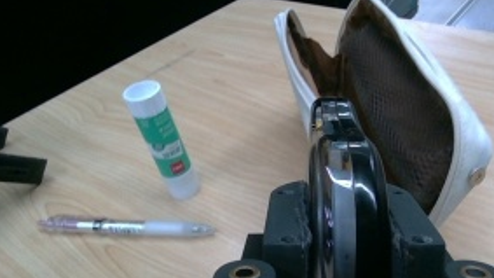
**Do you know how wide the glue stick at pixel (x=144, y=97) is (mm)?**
about 22 millimetres

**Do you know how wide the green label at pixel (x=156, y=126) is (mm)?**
about 22 millimetres

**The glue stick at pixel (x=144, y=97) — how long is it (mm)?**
about 95 millimetres

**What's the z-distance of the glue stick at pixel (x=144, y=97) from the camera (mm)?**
about 250 millimetres

